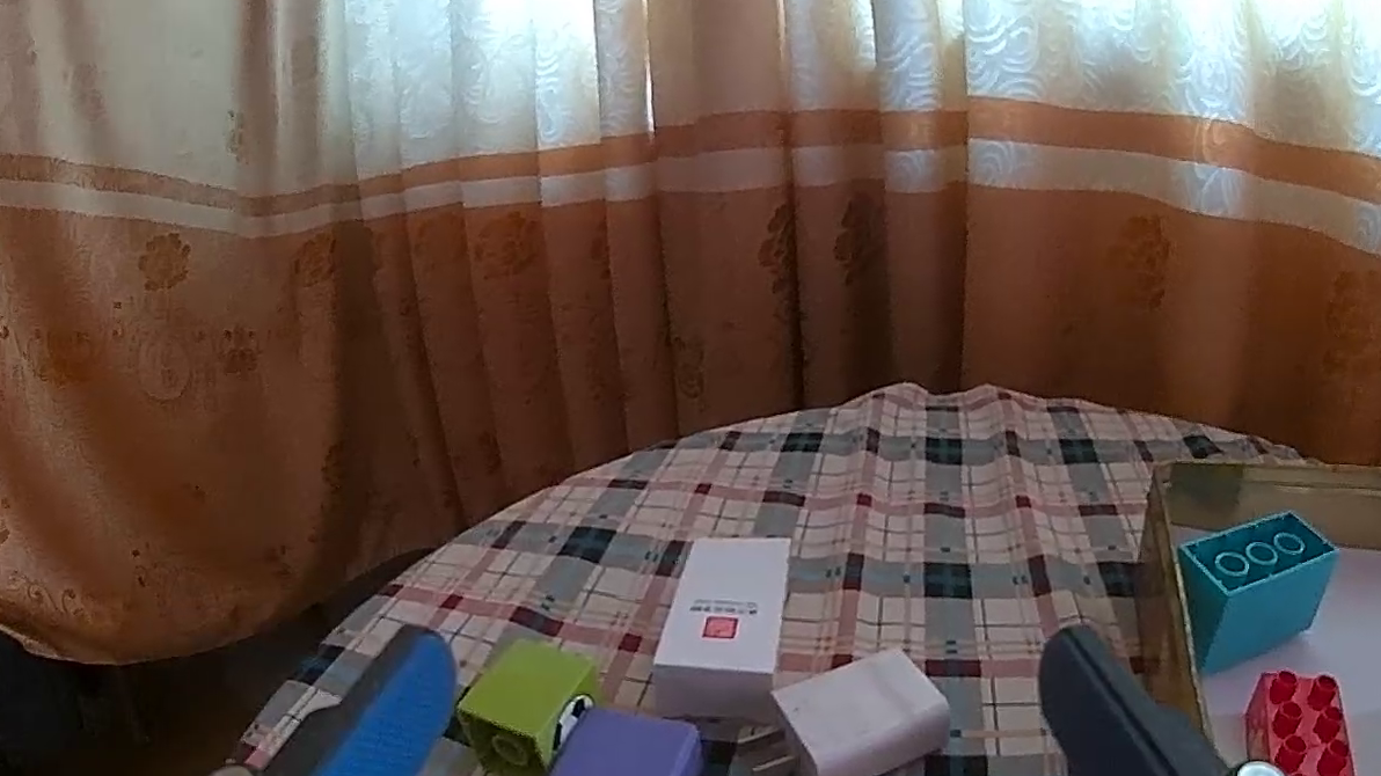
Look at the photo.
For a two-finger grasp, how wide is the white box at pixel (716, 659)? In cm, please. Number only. 4.0
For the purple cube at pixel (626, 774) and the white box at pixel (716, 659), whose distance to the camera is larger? white box
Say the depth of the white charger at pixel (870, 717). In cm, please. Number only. 20.0
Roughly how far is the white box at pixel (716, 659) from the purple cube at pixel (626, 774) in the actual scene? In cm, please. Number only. 5.0
